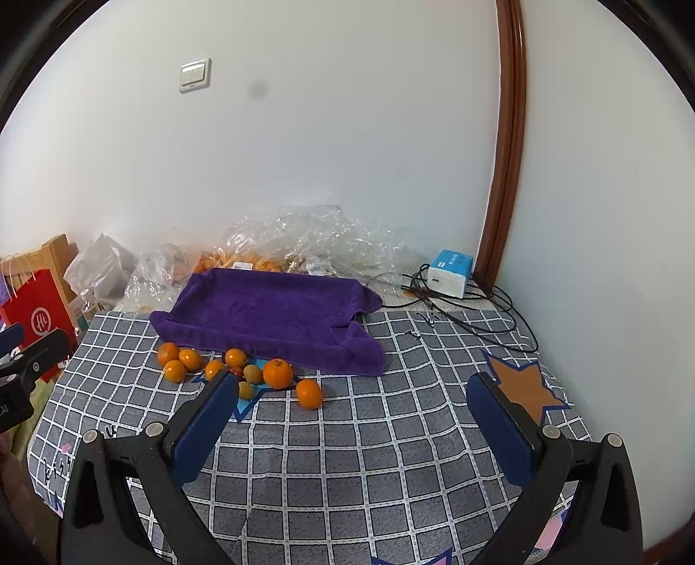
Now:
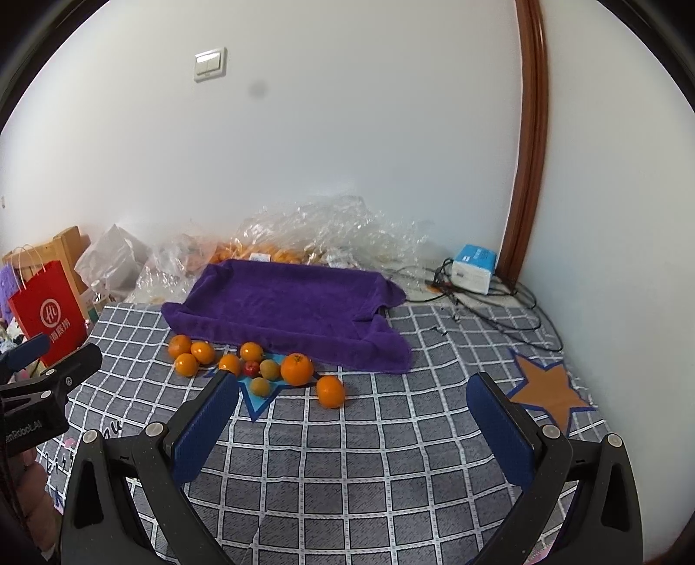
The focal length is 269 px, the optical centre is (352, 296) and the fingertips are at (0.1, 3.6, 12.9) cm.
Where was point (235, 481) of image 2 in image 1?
[223, 478]
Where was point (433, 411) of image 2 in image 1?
[407, 411]
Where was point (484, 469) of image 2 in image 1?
[456, 465]
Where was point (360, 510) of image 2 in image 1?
[339, 503]
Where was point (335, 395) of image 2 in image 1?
[313, 397]
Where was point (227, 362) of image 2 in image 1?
[213, 368]
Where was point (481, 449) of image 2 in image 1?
[453, 446]
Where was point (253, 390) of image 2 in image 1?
[239, 393]
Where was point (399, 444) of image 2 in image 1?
[374, 441]
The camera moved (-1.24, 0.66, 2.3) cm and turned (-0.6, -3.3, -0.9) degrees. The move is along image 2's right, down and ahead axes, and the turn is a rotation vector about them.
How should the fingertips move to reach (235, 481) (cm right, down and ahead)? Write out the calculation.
Same point in image 1: (223, 478)
Lens distortion: too large to triangulate
Depth by eye ≈ 20.7 cm
Right of the camera ≈ -12.1 cm
Down from the camera ≈ 19.0 cm
Offset = (right, down, depth) − fingertips = (-12.1, 19.0, 20.7) − (0.1, 3.6, 12.9) = (-12.2, 15.4, 7.8) cm
Would closing now pinch that exact spot? no
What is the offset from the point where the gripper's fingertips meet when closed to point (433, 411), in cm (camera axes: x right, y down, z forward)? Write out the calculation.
Same point in image 1: (407, 411)
Lens distortion: too large to triangulate
Depth by eye ≈ 29.6 cm
Right of the camera ≈ 9.9 cm
Down from the camera ≈ 14.1 cm
Offset = (right, down, depth) − fingertips = (9.9, 14.1, 29.6) − (0.1, 3.6, 12.9) = (9.8, 10.5, 16.7) cm
Would closing now pinch that exact spot? no
